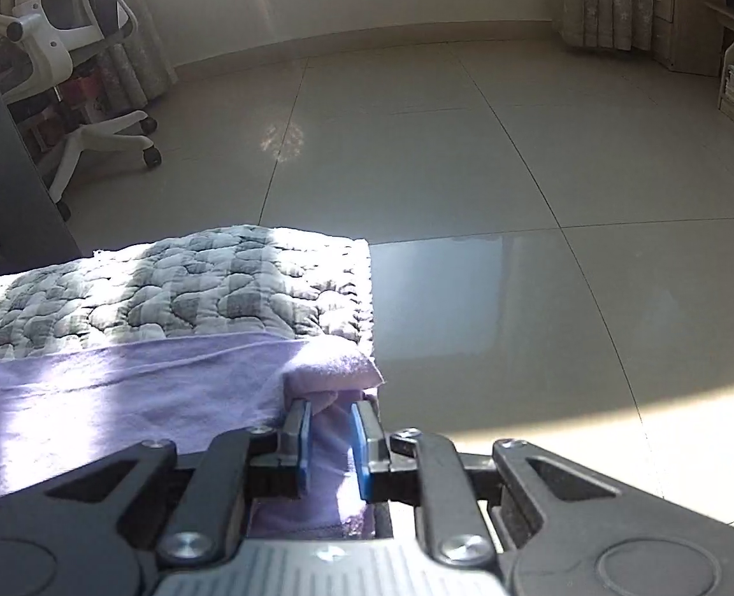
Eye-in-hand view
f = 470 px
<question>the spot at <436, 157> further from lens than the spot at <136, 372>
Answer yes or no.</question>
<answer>yes</answer>
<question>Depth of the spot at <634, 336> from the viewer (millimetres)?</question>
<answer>644 mm</answer>
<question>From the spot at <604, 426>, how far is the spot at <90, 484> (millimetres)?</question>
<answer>619 mm</answer>
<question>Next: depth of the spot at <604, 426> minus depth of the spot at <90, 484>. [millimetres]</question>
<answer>484 mm</answer>
